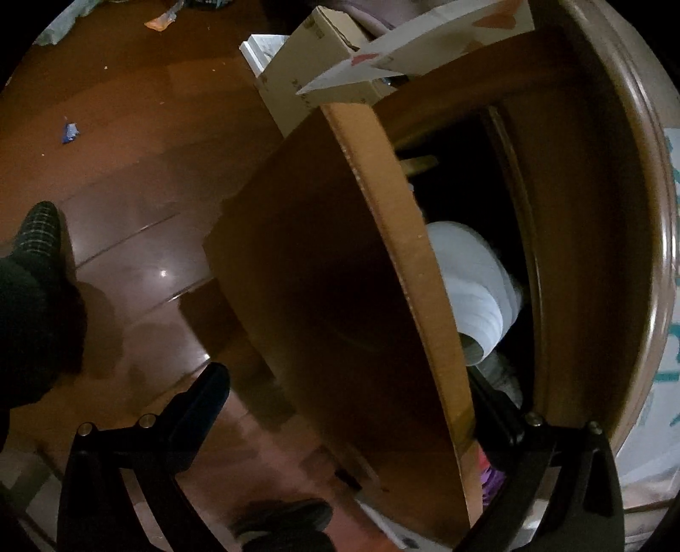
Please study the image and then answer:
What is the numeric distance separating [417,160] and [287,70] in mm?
378

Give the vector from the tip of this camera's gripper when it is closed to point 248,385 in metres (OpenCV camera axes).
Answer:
(-0.148, 0.125, 0.263)

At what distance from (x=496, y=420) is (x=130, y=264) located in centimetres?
42.6

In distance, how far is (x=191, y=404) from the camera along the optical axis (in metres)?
0.074

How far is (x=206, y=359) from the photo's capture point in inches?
13.98

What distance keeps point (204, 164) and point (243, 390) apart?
38.1 cm

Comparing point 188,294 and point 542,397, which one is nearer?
point 542,397

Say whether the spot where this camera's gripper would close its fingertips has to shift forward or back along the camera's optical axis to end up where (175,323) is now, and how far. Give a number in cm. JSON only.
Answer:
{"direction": "forward", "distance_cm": 19.9}

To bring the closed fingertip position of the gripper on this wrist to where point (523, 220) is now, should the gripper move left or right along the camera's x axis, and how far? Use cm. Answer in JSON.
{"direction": "right", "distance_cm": 9.5}

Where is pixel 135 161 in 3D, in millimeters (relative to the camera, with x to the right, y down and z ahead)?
(-323, -202, 284)

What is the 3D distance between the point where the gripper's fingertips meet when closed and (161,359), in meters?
0.323

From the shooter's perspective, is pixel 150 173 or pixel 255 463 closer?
pixel 150 173

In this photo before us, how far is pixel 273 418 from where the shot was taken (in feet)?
1.354

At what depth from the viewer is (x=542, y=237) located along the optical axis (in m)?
0.101

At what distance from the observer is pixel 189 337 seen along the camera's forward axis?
0.342 m

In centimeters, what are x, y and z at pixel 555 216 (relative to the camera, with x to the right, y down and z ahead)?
(10.4, -3.5, 9.0)

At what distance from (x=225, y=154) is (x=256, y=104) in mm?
144

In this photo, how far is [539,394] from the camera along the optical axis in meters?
0.140

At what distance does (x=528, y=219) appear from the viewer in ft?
0.340

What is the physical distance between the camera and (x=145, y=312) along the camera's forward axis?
0.992 feet

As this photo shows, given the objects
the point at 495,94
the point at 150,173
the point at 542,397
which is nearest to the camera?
the point at 495,94

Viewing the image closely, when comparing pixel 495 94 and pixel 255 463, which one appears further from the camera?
pixel 255 463

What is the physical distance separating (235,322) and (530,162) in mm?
411

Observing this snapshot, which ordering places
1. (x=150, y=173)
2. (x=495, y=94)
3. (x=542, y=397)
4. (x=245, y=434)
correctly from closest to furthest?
(x=495, y=94) → (x=542, y=397) → (x=150, y=173) → (x=245, y=434)

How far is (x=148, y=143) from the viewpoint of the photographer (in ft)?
0.963

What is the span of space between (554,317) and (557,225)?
0.055 meters

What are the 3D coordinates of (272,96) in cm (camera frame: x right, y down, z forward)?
(-13.1, -37.9, 40.1)
